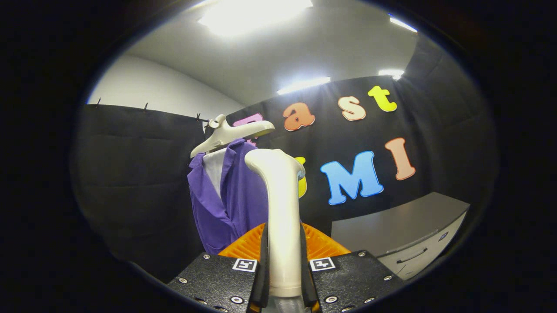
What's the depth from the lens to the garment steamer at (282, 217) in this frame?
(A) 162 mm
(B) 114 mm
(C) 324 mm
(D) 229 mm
(B)

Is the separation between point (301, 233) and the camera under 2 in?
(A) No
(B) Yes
(A)

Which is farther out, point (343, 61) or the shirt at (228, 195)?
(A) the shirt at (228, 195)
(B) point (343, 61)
(B)

